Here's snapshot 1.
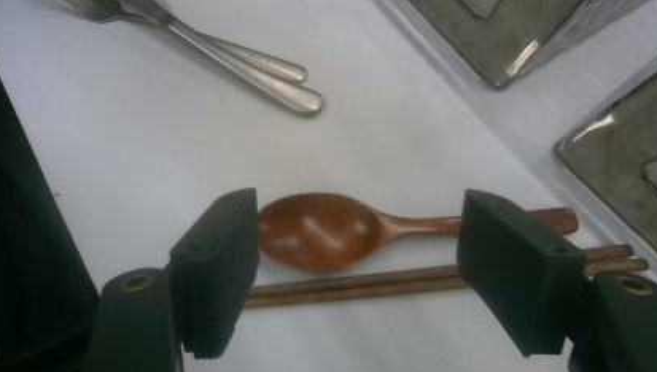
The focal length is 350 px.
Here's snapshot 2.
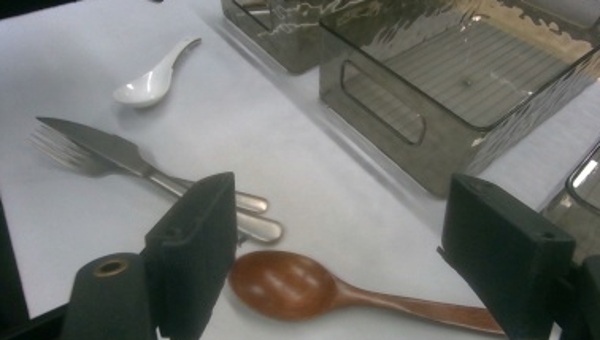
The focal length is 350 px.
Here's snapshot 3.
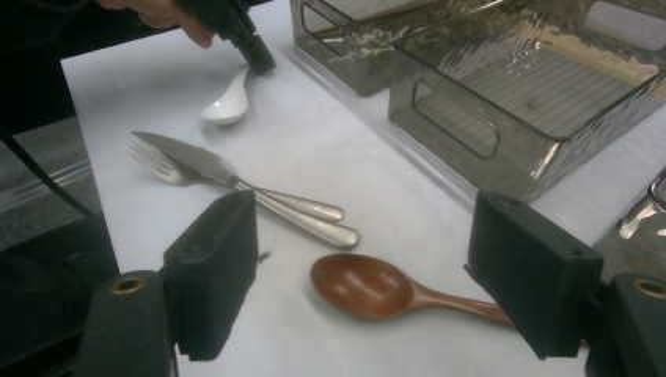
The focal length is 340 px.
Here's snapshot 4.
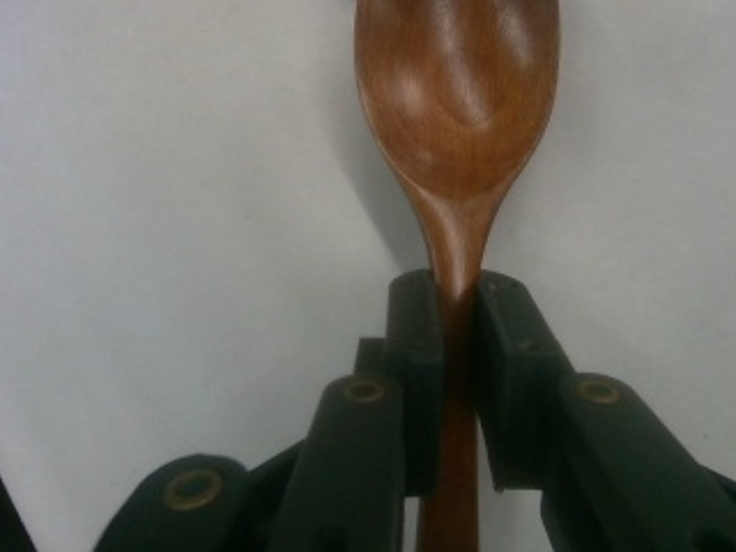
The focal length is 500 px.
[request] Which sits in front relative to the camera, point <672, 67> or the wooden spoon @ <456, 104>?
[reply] The wooden spoon @ <456, 104>.
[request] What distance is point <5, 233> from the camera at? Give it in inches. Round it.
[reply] 5 inches.
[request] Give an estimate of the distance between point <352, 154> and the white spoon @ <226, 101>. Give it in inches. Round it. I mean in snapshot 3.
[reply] 6 inches.
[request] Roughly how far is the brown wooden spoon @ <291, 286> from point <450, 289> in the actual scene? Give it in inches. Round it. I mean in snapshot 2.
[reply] 4 inches.
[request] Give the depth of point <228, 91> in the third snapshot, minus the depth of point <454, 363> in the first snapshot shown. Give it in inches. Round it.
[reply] 7 inches.
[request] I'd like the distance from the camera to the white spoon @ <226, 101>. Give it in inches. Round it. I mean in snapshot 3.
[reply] 14 inches.
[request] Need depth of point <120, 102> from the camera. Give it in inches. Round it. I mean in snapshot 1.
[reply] 8 inches.
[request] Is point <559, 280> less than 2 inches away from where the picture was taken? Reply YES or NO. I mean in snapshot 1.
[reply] NO.
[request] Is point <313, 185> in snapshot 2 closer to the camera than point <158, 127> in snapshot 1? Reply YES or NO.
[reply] NO.
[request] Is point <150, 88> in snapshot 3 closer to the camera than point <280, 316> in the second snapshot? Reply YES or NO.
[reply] NO.
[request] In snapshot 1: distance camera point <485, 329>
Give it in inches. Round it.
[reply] 7 inches.
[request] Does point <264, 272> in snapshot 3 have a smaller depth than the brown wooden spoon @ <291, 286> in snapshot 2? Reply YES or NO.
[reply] NO.
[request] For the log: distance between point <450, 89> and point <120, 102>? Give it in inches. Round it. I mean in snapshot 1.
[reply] 8 inches.
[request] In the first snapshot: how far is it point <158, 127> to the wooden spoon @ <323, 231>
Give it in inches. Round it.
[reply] 5 inches.
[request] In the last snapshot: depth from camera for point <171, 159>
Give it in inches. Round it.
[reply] 5 inches.
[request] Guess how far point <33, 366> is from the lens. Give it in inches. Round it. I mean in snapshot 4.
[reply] 5 inches.
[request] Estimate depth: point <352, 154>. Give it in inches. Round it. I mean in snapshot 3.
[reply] 12 inches.
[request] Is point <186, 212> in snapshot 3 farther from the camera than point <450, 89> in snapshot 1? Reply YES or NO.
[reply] YES.
